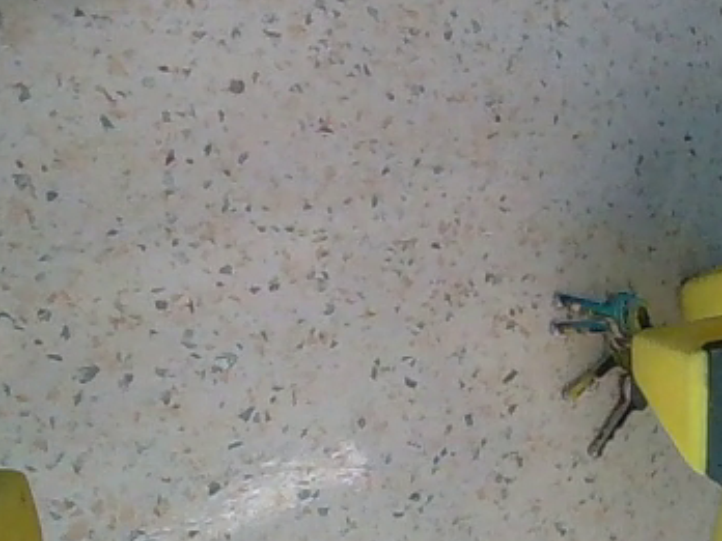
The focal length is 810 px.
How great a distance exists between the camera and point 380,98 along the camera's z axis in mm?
202

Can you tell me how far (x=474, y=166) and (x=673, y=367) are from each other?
74 millimetres

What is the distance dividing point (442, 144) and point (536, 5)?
5.3 cm

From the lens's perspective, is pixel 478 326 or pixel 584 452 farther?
pixel 584 452

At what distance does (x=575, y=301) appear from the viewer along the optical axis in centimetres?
24.0

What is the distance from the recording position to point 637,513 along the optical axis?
0.853 ft

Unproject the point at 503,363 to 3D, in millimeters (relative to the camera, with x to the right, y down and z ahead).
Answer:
(40, 26, 228)

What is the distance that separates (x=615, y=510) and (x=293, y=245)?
0.457 feet

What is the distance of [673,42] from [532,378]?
120 millimetres

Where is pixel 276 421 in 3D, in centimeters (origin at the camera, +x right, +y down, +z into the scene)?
(-2.0, 3.5, 19.3)

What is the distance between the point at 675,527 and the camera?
0.270m

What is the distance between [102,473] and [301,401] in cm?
4.8

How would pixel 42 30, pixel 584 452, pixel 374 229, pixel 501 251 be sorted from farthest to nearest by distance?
pixel 584 452 → pixel 501 251 → pixel 374 229 → pixel 42 30

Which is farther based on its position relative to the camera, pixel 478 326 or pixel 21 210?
pixel 478 326

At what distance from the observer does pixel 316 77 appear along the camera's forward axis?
0.631 feet

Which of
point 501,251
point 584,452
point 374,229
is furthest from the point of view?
point 584,452

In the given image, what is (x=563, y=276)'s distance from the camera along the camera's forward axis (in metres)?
0.238

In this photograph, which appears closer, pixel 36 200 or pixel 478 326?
pixel 36 200

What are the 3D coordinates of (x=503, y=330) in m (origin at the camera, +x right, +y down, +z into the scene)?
(0.040, 0.017, 0.227)

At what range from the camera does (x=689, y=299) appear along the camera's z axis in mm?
263

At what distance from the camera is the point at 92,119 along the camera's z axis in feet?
0.546

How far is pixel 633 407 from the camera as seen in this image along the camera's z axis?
10.06 inches

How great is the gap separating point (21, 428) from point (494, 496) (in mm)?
128
